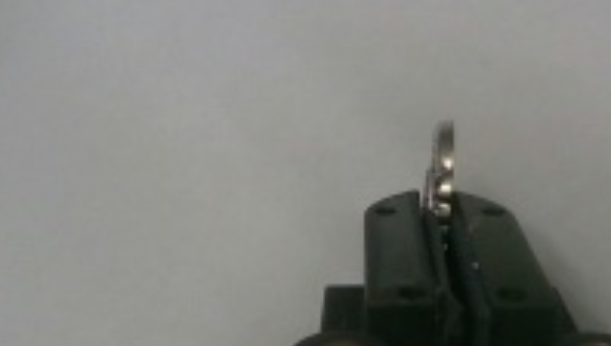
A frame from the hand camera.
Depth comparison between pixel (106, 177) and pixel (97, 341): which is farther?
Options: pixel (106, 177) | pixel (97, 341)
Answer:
pixel (106, 177)
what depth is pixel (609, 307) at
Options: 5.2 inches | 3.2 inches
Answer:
5.2 inches
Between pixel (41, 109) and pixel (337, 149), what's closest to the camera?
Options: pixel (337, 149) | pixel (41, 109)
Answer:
pixel (337, 149)
